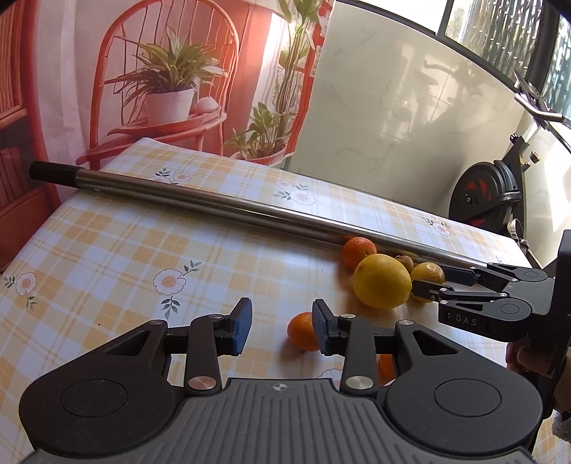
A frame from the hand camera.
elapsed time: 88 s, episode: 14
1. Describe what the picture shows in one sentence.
A black gripper reaches over a checked, flower-patterned tabletop with orange and yellow round fruit on it, with a metal bar across the table and potted plants and a red chair behind.
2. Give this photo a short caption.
Fruit on a checked tabletop
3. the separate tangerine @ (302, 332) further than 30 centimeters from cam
no
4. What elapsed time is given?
88 s
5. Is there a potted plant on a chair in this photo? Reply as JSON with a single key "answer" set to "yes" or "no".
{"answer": "yes"}
